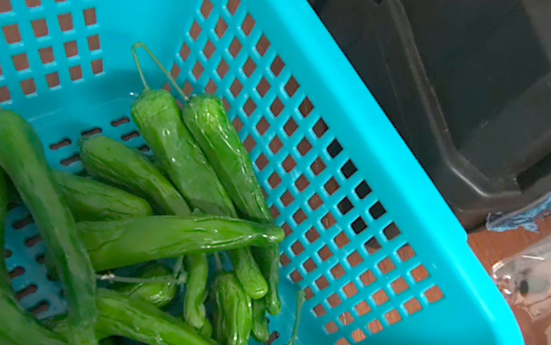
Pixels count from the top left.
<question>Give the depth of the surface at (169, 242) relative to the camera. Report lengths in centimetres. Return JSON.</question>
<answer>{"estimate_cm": 19.7}</answer>
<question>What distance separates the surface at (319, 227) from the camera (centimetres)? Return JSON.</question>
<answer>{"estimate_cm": 21.0}</answer>
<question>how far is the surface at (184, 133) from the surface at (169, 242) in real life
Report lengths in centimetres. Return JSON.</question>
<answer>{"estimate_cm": 4.9}</answer>
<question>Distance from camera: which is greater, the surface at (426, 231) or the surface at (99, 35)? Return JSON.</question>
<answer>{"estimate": "surface at (99, 35)"}</answer>
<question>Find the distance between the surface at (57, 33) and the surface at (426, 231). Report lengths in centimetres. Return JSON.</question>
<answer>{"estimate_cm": 17.7}</answer>
